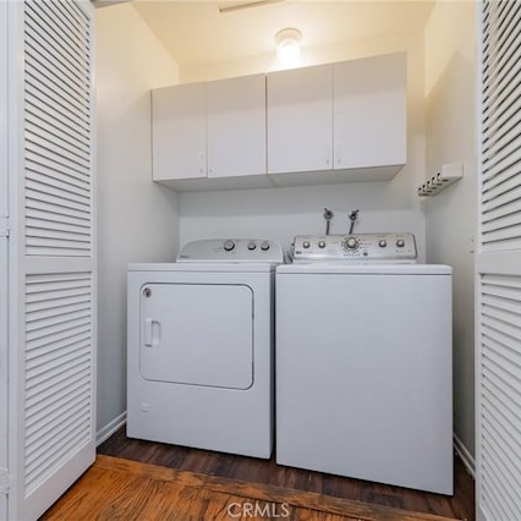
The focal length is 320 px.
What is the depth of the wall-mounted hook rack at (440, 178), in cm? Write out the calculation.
Endpoints: (417, 194), (463, 164)
Actual span ≈ 28.4 cm
Apparent span = √((463 − 417)² + (194 − 164)²) = 55 px
Depth = focal length × actual span ÷ apparent span = 320 × 28.4 ÷ 55 = 165.2 cm
